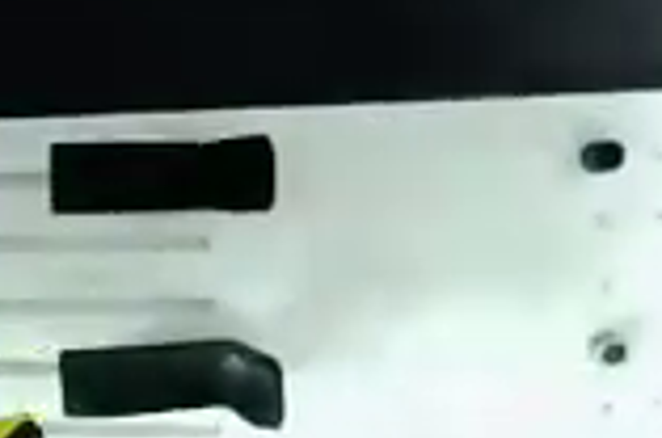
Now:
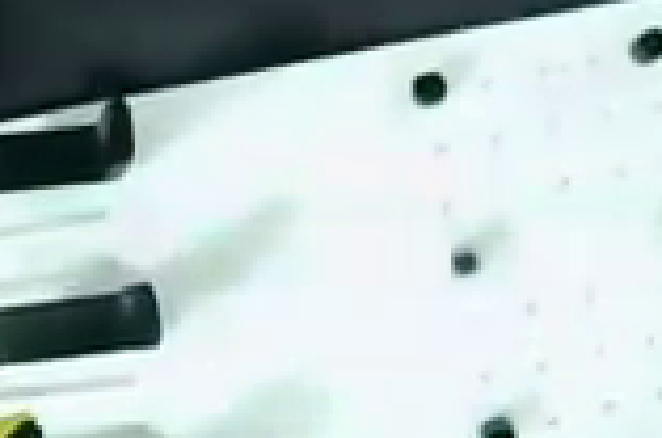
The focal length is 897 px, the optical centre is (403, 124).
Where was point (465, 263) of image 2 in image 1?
[613, 352]
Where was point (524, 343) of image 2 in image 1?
[651, 437]
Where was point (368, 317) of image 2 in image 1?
[497, 397]
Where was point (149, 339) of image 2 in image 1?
[267, 417]
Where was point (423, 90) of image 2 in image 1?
[594, 157]
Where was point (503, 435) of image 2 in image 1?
out of view
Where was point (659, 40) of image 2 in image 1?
out of view
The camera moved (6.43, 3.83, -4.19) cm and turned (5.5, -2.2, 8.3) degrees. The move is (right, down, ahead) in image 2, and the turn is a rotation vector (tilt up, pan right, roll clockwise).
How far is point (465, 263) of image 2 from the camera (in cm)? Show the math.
Match in image 1: (613, 352)
Lens distortion: too large to triangulate
Estimated depth ≈ 29.3 cm
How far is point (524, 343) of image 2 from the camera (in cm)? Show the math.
Match in image 1: (651, 437)
Lens distortion: too large to triangulate
Estimated depth ≈ 29.5 cm
